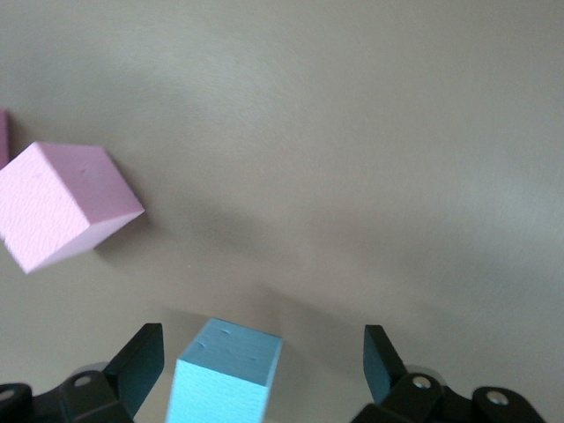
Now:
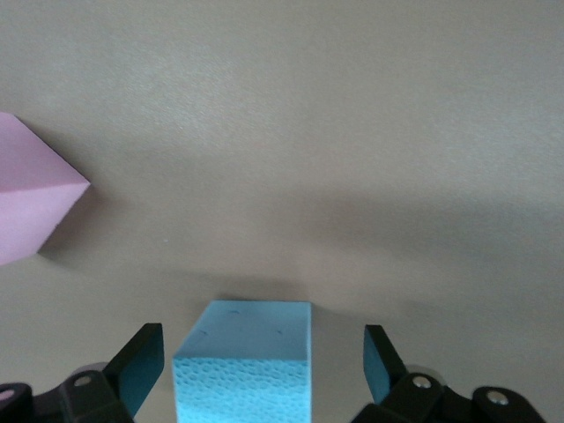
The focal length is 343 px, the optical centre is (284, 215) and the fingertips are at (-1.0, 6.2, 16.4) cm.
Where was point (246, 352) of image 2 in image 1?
[228, 370]
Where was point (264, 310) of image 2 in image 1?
[247, 337]
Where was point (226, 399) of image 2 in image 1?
[209, 408]
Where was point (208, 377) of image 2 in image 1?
[200, 386]
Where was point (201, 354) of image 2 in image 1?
[197, 364]
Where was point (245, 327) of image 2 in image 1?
[231, 349]
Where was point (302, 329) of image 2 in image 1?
[270, 359]
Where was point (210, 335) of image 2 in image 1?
[205, 348]
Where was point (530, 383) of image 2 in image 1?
out of view
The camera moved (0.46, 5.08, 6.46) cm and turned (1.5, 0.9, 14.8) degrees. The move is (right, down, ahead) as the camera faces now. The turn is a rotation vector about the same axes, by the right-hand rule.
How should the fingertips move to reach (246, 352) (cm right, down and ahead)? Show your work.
In image 1: (228, 370)
Lens distortion: small
Without the rotation = (228, 370) rotated by (-1.5, -0.9, -14.8) degrees = (265, 391)
Shift in y = 391 - 352 = 39 px
Pixels from centre = 391 - 215 = 176 px
Depth = (focal length · move down - pixels from centre · move ahead) / shift = (343 · 5.08 - 176 · 6.46) / 39 = (1742.44 - 1136.96) / 39 = 605.48 / 39 = 15.5 cm
Right of the camera = (x - centre x) · depth / focal length = (246 - 284) · 15.5 / 343 = -1.7 cm
Down from the camera = (y - centre y) · depth / focal length = (352 - 215) · 15.5 / 343 = 6.2 cm
From the fingertips = (right, down, depth) - fingertips = (-1.7, 6.2, 15.5) - (-1.0, 6.2, 16.4) = (-0.7, 0.0, -0.9) cm
Between the fingers? yes
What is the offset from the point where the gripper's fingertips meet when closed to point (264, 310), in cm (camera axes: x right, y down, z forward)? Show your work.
In image 1: (247, 337)
Lens distortion: small
Without the rotation = (247, 337) rotated by (-1.5, -0.9, -14.8) degrees = (275, 353)
Shift in y = 353 - 310 = 43 px
Pixels from centre = 353 - 215 = 138 px
Depth = (focal length · move down - pixels from centre · move ahead) / shift = (343 · 5.08 - 138 · 6.46) / 43 = (1742.44 - 891.48) / 43 = 850.96 / 43 = 19.8 cm
Right of the camera = (x - centre x) · depth / focal length = (264 - 284) · 19.8 / 343 = -1.2 cm
Down from the camera = (y - centre y) · depth / focal length = (310 - 215) · 19.8 / 343 = 5.5 cm
From the fingertips = (right, down, depth) - fingertips = (-1.2, 5.5, 19.8) - (-1.0, 6.2, 16.4) = (-0.2, -0.7, 3.4) cm
Between the fingers? no
